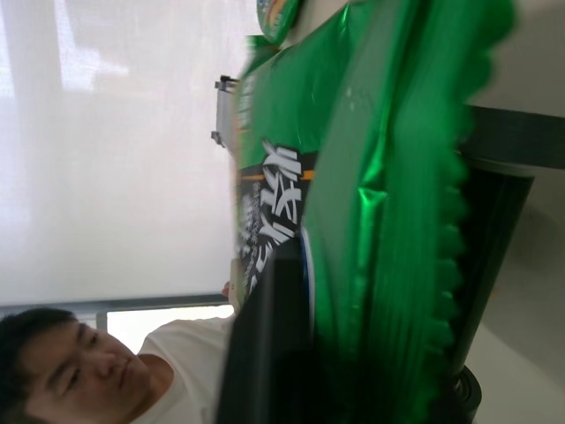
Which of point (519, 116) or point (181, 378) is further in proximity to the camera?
point (181, 378)

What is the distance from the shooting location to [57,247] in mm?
898

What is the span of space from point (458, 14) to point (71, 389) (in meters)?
0.677

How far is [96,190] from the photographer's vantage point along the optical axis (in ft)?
2.819

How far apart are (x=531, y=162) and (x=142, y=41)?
33.19 inches

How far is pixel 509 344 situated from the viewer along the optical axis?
5.96 inches

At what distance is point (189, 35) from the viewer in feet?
2.498

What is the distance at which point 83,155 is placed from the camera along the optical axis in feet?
2.697

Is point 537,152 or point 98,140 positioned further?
point 98,140

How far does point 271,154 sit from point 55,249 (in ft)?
3.175

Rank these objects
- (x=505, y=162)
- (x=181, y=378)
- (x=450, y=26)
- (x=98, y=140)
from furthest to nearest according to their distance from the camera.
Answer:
(x=98, y=140)
(x=181, y=378)
(x=505, y=162)
(x=450, y=26)

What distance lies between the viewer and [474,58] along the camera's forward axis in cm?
6.2

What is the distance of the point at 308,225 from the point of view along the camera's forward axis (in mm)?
78

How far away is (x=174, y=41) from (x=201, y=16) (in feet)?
0.267

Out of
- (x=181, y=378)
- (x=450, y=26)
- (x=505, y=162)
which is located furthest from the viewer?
(x=181, y=378)

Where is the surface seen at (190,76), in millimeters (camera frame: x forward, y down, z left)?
(796, -317, 209)

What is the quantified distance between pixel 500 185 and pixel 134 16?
84.5 cm

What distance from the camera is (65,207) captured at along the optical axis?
0.861 metres

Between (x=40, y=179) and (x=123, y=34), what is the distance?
1.296 feet

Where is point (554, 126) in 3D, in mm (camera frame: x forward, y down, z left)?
(77, -20, -61)

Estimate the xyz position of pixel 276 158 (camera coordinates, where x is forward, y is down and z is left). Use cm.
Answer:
(13.1, -2.1, 0.2)

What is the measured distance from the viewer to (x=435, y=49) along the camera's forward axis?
0.206 feet

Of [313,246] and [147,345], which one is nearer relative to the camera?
[313,246]
